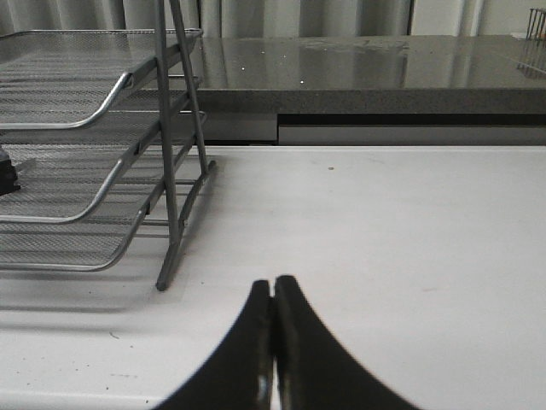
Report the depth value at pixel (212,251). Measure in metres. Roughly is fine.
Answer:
0.44 m
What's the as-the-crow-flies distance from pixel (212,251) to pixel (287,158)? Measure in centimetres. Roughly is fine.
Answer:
25 cm
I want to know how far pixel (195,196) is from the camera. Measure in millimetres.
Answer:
504 mm
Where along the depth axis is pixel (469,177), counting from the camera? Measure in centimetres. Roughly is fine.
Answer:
58 cm
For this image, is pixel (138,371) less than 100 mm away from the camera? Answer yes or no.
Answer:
no
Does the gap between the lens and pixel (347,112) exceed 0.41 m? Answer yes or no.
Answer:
yes
